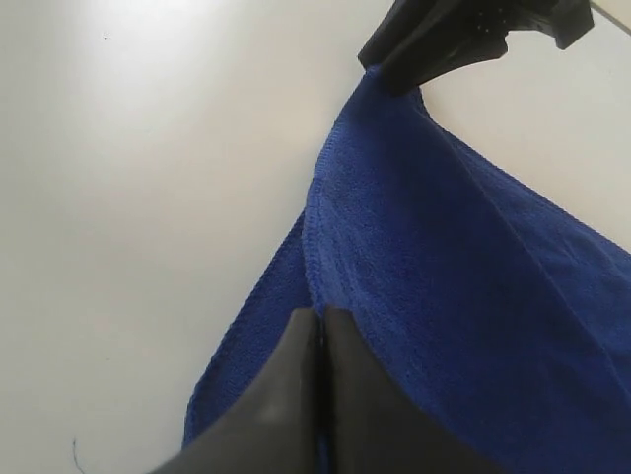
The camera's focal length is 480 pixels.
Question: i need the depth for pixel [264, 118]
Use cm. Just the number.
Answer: 29.3

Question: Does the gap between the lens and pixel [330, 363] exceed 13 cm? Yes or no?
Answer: no

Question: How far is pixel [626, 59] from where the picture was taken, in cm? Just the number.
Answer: 54.9

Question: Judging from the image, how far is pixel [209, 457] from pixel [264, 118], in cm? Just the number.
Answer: 24.8

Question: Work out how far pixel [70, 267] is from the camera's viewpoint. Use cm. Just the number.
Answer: 20.8

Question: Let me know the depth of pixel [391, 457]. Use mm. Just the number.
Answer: 62

